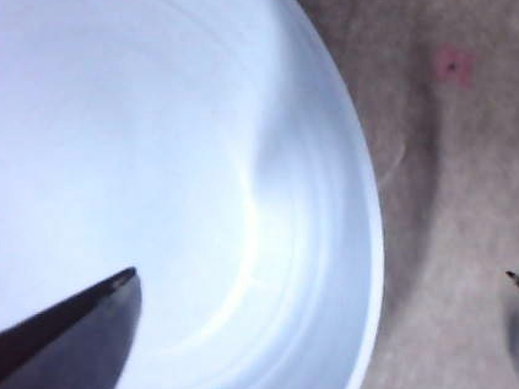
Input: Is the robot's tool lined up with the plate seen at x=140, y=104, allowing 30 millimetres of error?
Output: Nope
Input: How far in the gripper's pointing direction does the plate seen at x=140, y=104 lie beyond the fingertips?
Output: 57 millimetres
